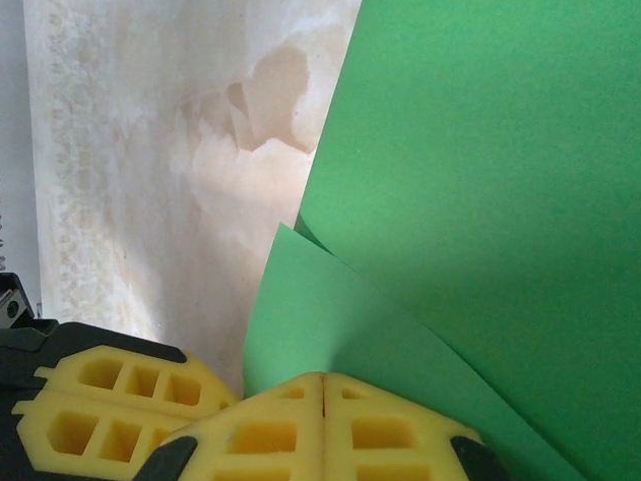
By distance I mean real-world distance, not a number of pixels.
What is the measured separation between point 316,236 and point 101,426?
0.073m

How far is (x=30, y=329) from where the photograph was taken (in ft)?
0.381

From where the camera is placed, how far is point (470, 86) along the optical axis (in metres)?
0.067

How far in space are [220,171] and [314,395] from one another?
3.31 inches

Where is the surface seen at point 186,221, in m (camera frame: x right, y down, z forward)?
(-0.053, -0.008, 0.159)

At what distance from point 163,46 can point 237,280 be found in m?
0.105

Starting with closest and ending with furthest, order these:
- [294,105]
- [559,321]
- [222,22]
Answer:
[559,321]
[294,105]
[222,22]

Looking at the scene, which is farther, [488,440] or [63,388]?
[63,388]

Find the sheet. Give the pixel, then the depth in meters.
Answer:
(484,148), 0.066 meters

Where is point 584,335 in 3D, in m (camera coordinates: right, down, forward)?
(0.038, 0.014, 0.057)

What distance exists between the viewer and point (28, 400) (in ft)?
0.327

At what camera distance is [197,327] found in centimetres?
15.8

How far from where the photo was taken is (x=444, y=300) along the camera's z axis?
0.074m

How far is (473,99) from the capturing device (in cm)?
6.7

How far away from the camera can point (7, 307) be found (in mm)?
137

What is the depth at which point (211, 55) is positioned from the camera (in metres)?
0.133

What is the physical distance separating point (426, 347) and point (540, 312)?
0.91 inches

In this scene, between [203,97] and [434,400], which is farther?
[203,97]
